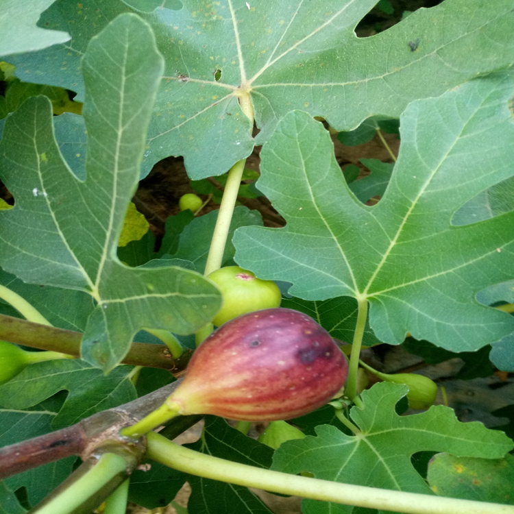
Query: Estimate depth: the leaf stalk near 356,348. Give it in centimeters. A rough figure will do.
Result: 28 centimeters
Query: How far is the ripe purple fig near 262,368 from me, looking through this camera (centimeters)? A rough figure will do.
Result: 23 centimeters
Query: Does the camera see the yellowing leaf near 133,226 from a shorter distance than the green stem near 228,199?
Result: no
Query: Between the green stem near 228,199 and the leaf stalk near 356,348, what's the distance (centimeters)? A rough figure will do.
Result: 8 centimeters
Query: Measure how far the yellowing leaf near 133,226 and the ripe purple fig near 262,368 are from each other. Give it in centimeters. A rough figure will do.
Result: 21 centimeters
